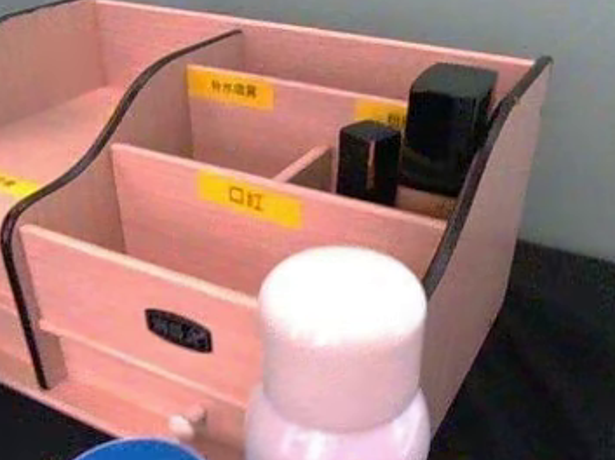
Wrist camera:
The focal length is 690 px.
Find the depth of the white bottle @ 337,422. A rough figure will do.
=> Depth: 141 mm.
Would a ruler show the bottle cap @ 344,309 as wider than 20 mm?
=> yes
